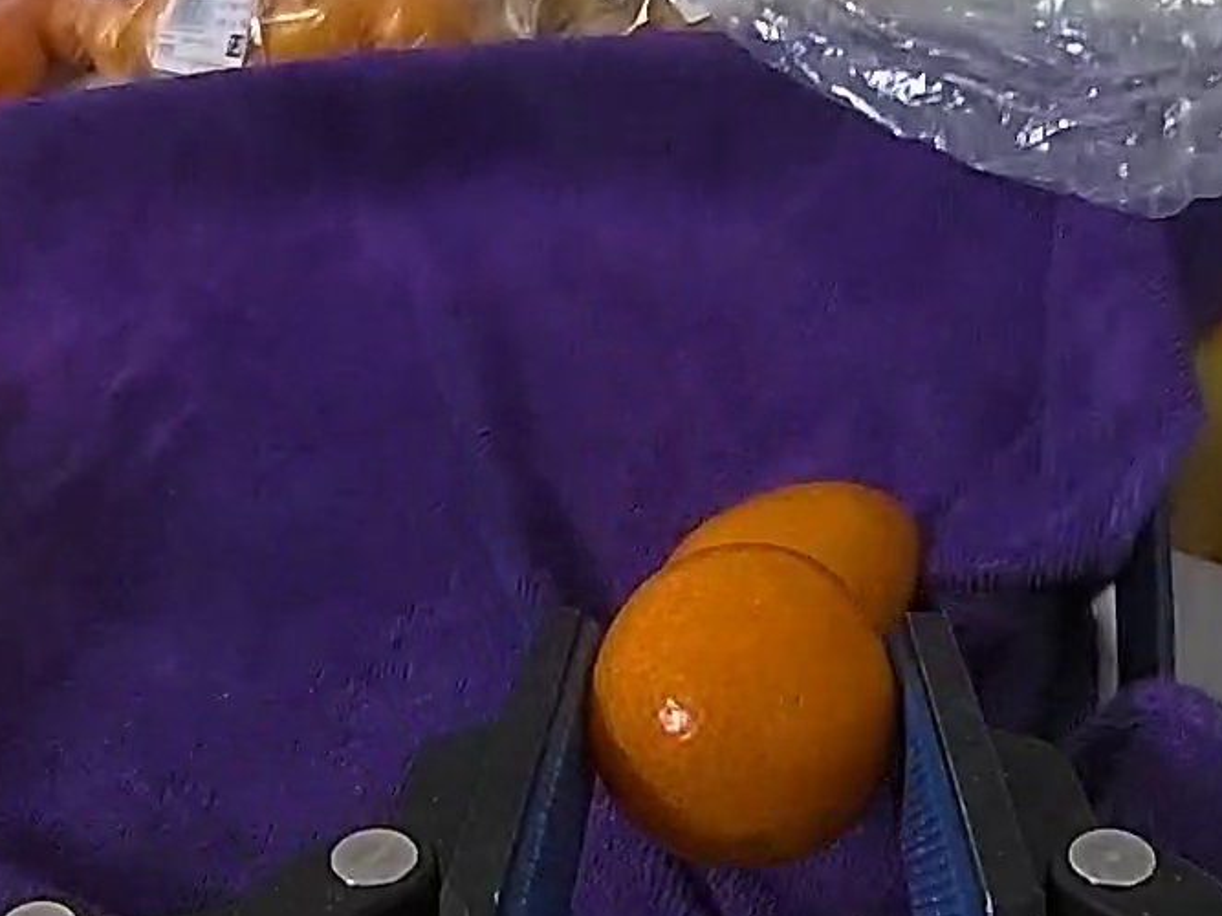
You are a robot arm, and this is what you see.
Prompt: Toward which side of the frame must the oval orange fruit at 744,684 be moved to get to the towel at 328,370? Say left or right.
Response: left

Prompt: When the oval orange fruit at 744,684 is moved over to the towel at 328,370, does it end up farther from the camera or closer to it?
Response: farther

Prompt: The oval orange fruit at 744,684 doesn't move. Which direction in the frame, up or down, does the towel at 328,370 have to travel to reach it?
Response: down

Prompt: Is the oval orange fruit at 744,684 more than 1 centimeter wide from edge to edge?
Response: yes

